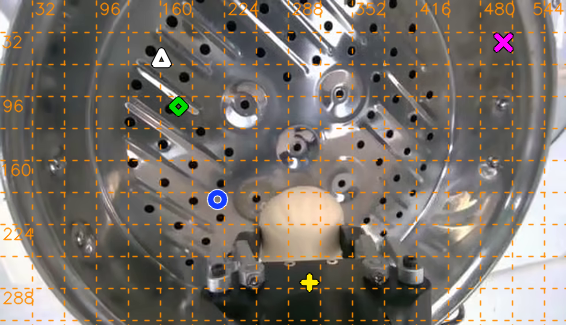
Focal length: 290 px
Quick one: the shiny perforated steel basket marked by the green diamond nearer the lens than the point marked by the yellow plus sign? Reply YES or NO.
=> NO
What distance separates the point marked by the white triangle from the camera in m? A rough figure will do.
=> approximately 0.19 metres
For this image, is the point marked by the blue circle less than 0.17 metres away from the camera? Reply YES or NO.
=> NO
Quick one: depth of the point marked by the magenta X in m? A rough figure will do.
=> approximately 0.18 metres
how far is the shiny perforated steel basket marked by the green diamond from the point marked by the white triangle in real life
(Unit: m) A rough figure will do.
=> approximately 0.03 metres
